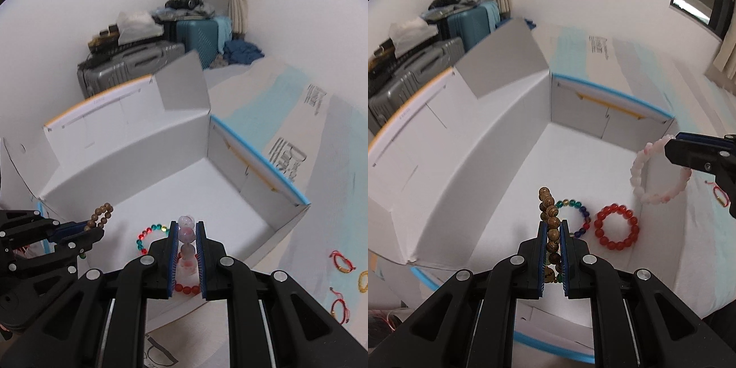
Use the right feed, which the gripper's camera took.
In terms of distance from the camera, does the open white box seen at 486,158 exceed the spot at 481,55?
No.

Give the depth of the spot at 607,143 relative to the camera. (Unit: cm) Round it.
~34 centimeters.

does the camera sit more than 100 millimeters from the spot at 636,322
No.

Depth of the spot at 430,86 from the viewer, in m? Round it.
~0.27 meters.

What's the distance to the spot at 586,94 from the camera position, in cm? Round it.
~27 centimeters.

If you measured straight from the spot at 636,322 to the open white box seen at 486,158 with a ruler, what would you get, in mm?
~205 millimeters.

